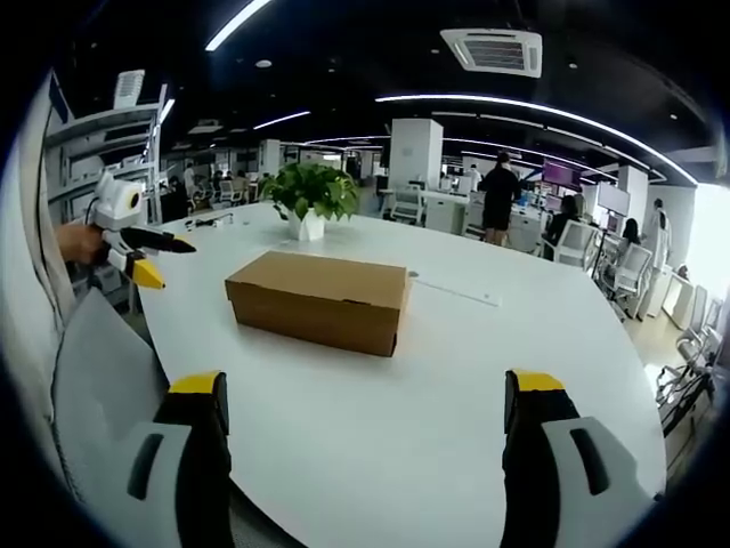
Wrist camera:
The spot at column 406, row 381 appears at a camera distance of 30.7 centimeters.
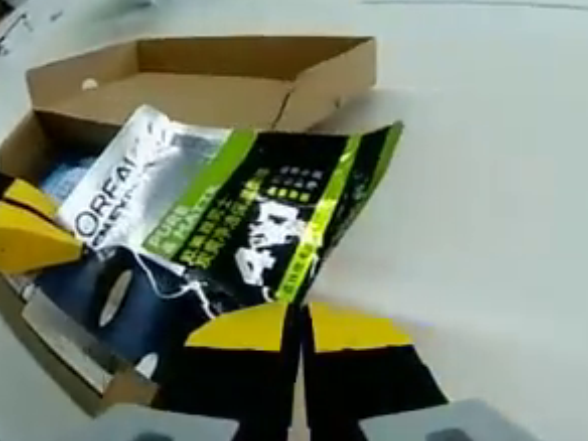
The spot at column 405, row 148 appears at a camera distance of 29.6 centimeters.
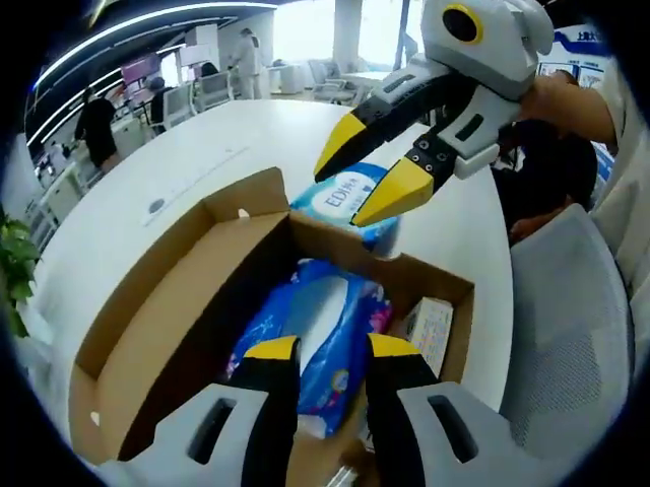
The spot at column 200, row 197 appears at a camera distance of 31.6 centimeters.
